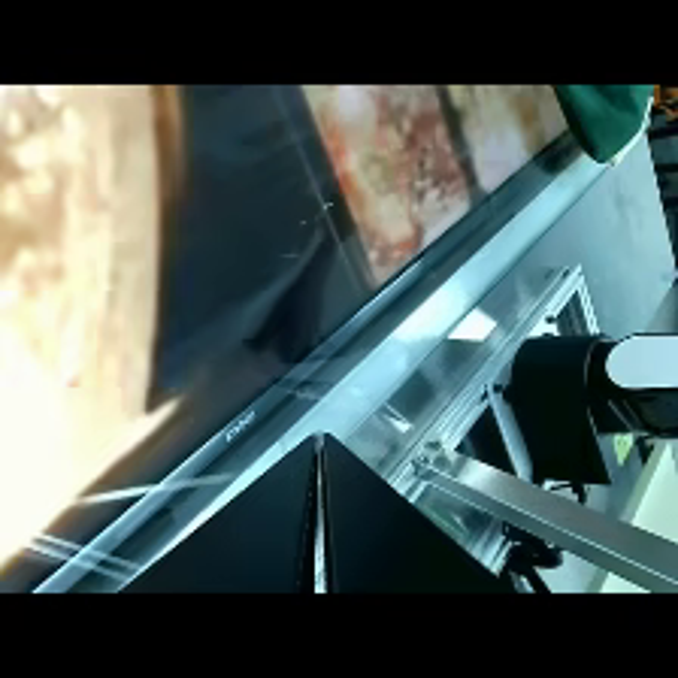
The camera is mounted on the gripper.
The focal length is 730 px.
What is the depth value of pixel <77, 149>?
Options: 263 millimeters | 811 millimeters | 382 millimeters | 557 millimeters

382 millimeters

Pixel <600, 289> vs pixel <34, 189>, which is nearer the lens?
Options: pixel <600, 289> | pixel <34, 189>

pixel <34, 189>

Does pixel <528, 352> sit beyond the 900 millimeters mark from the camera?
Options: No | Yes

No

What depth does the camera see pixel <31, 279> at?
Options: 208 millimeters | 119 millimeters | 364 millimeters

364 millimeters

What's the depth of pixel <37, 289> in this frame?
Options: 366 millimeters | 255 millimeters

366 millimeters

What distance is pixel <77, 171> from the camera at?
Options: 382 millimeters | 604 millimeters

382 millimeters

